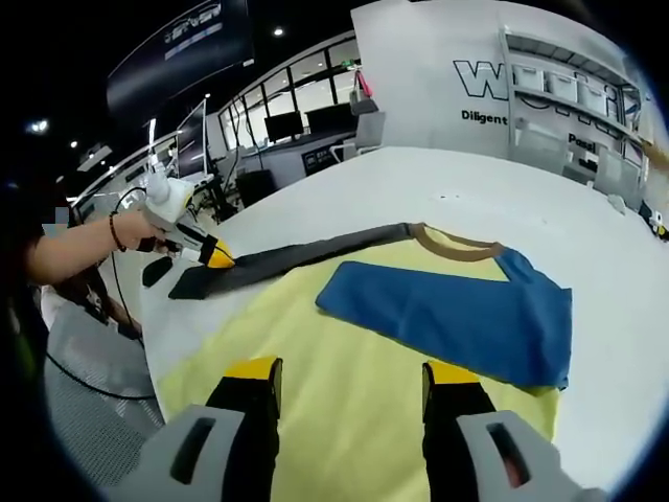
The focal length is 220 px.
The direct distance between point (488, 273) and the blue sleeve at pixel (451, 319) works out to 9.0 cm.
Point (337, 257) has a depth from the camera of 30.7 cm.
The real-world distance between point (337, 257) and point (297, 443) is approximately 23.5 cm.
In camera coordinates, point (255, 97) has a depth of 380.4 cm.
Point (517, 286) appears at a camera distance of 20.2 cm.
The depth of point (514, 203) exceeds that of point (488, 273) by 14.1 cm.
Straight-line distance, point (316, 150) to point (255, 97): 369.2 cm.
